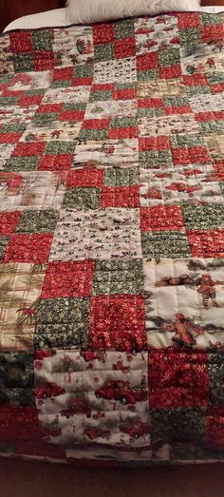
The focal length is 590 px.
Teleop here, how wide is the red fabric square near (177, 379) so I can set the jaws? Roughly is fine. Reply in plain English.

To fit around the red fabric square near (177, 379), the fingers should spread 0.11 m.

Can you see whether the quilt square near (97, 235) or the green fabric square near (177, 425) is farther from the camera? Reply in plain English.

Comparing how far the quilt square near (97, 235) and the green fabric square near (177, 425) are from the camera, the farther is the quilt square.

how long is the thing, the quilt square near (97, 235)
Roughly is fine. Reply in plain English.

The physical length of the quilt square near (97, 235) comes to roughly 0.20 m.

